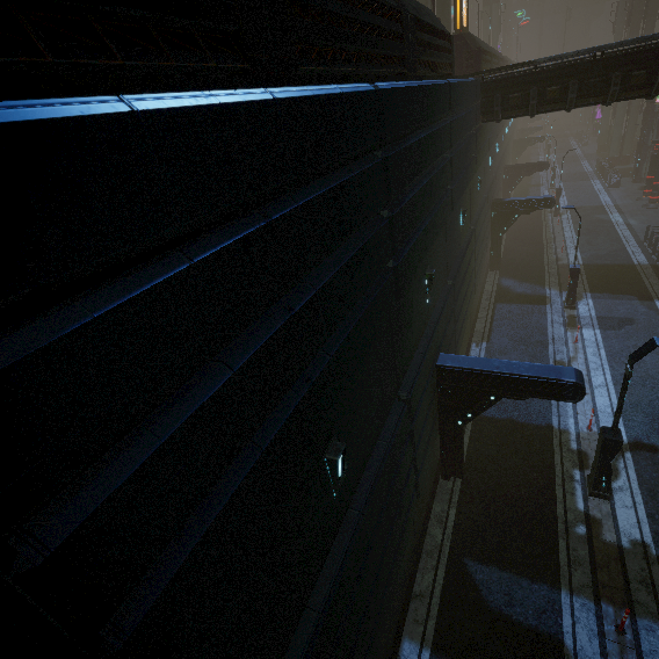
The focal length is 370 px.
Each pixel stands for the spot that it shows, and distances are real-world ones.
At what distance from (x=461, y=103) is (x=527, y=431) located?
11.8m

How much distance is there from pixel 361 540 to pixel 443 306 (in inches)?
290

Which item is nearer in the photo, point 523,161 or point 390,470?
point 390,470

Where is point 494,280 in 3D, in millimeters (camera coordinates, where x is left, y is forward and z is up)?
(-11244, 25058, 3380)

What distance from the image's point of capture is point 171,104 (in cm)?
230

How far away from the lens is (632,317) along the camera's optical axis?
62.1 feet

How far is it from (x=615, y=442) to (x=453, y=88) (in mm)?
10860

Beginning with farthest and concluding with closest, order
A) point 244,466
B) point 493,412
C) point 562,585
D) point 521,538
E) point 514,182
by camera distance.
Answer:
point 514,182 > point 493,412 > point 521,538 > point 562,585 > point 244,466

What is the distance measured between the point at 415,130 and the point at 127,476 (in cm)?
832

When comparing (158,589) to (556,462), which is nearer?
(158,589)

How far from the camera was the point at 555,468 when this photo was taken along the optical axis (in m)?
12.7

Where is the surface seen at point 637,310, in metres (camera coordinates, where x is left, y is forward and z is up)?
(-16.14, 19.35, 1.03)

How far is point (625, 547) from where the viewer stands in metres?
10.4

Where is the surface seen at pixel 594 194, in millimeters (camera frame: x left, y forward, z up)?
(-27088, 37258, 13838)

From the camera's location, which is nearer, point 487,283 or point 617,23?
point 487,283

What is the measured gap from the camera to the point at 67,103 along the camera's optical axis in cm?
183

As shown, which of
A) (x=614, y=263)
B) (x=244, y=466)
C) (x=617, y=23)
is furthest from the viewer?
(x=617, y=23)

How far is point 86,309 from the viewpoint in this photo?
200 centimetres

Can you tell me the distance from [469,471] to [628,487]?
4627 millimetres

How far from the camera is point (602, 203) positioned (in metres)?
34.4

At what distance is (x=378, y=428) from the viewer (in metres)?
7.21

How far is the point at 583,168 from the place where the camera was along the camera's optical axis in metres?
47.1

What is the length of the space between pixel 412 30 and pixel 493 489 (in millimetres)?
13294
